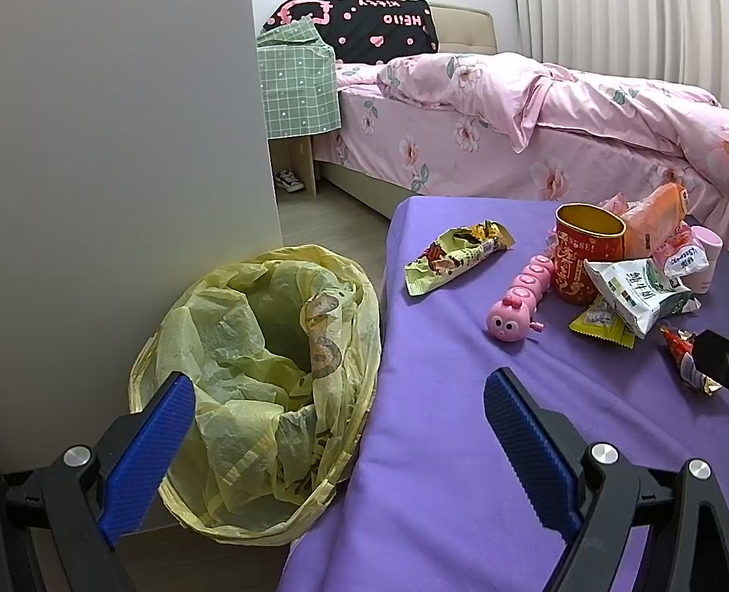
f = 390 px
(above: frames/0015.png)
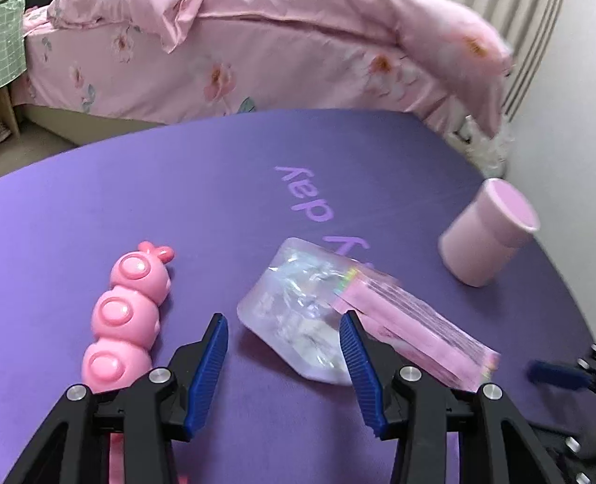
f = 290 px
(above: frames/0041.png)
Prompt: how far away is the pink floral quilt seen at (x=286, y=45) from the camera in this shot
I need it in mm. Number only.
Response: 399

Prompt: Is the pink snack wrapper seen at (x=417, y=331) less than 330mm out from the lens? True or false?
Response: true

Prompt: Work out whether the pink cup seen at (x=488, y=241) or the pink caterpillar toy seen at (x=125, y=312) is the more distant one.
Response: pink cup

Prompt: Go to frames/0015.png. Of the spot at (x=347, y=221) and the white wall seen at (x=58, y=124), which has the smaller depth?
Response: white wall seen at (x=58, y=124)

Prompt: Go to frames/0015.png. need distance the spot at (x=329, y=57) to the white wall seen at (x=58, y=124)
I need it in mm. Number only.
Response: 1652

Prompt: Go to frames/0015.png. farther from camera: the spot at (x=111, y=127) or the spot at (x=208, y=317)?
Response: spot at (x=208, y=317)

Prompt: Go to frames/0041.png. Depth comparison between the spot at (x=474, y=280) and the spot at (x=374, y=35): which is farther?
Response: spot at (x=374, y=35)

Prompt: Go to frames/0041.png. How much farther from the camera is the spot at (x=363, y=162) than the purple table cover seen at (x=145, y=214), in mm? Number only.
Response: 86

